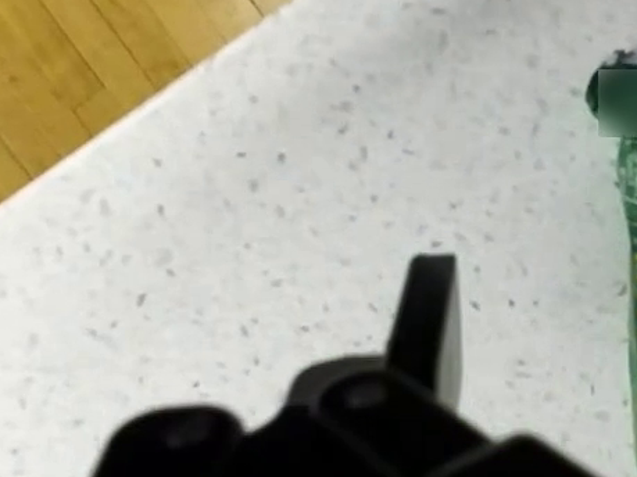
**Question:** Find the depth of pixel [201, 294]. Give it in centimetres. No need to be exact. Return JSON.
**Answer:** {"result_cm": 28}

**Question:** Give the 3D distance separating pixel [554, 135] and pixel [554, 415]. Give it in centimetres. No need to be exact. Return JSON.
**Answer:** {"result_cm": 7}

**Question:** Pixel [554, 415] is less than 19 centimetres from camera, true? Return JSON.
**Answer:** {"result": false}

